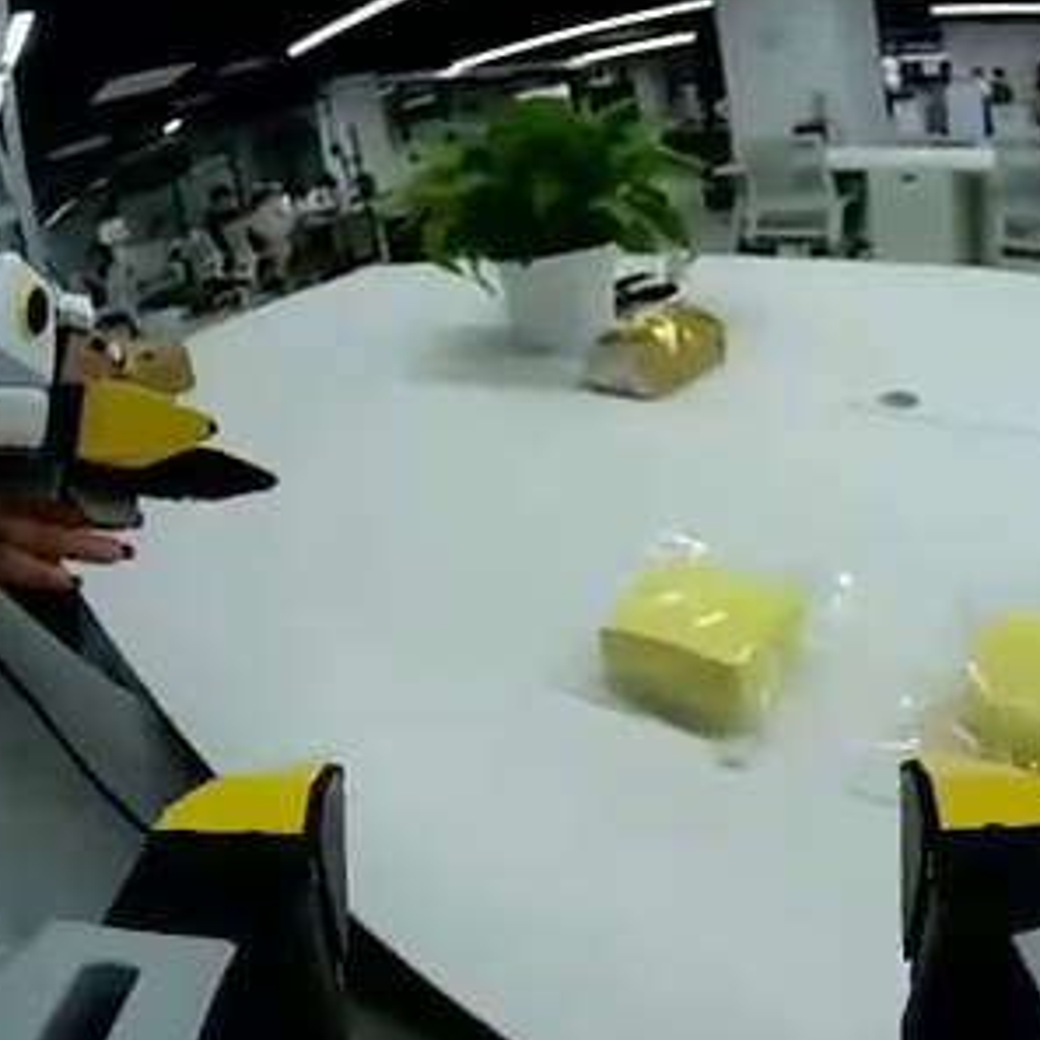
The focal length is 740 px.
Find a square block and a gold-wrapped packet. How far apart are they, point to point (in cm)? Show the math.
Square block: at (705, 635), depth ≈ 35.0 cm
Gold-wrapped packet: at (660, 348), depth ≈ 74.8 cm
Gap in the image plane ≈ 19.3 cm
Depth gap = 74.8 - 35.0 = 39.8 cm
Straight-line distance = √(gap in the image plane² + depth gap²) = √(19.3² + 39.8²) = 44.2 cm
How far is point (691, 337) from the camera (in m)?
0.78
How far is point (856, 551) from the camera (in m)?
0.46
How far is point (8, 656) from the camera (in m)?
0.28
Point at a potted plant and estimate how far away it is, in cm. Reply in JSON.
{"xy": [548, 197], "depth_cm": 79.0}
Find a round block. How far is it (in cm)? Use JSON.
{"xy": [1038, 681], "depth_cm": 28.1}
